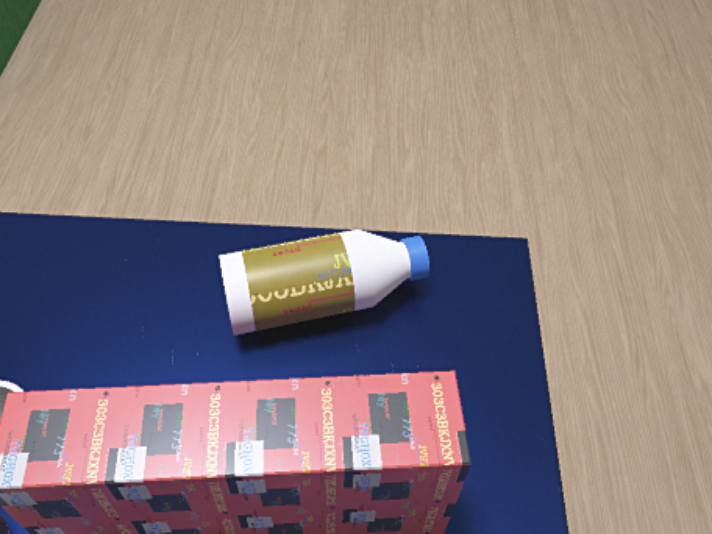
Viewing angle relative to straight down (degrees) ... 35
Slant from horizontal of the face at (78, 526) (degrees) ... 90
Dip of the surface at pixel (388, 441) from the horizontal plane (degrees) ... 0
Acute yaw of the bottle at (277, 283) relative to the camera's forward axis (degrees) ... 73
